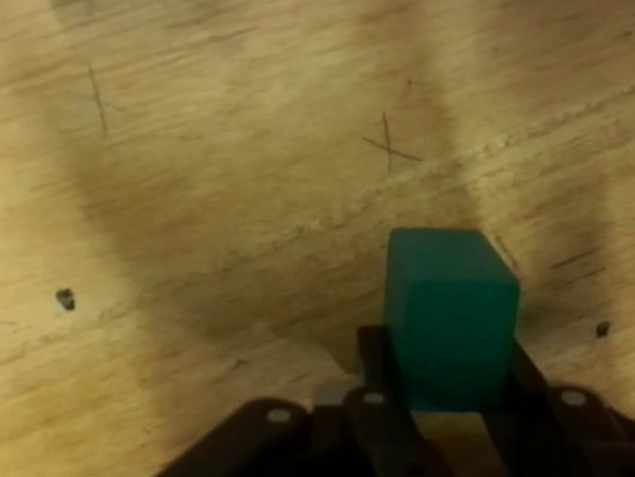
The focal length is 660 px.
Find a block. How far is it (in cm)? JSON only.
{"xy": [452, 338], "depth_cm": 14.0}
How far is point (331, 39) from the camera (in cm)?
14.8
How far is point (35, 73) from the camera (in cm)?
14.6
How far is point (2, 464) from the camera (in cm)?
18.1
